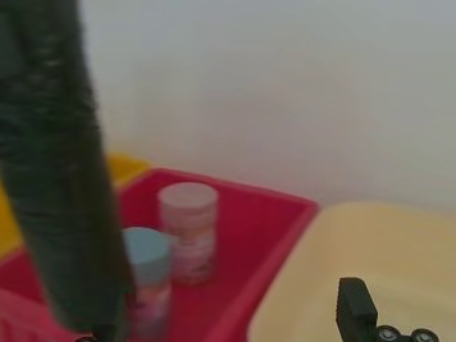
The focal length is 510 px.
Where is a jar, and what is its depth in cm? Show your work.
Position in the image: (188, 204)
Opposite edges: (188, 182), (188, 283)
Size in the image = 283 - 182 = 101 px
Real size ~ 8.7 cm
Distance from the camera = focal length * real size / size in the image = 510 * 8.7 / 101 = 43.9 cm
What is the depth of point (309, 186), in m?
0.508
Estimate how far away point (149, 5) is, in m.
0.519
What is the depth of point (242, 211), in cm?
47.6
